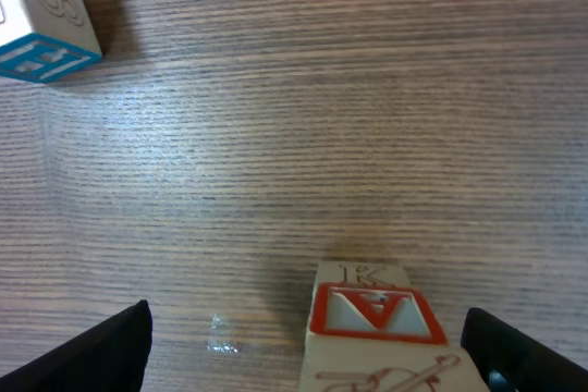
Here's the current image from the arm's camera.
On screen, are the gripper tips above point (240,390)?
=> Yes.
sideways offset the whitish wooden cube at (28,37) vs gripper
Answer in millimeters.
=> 82 millimeters left.
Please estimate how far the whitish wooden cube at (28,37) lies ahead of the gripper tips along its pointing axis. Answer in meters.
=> 0.041 meters.
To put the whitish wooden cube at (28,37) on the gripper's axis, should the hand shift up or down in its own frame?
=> Up.
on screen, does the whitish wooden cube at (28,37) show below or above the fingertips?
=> Above.
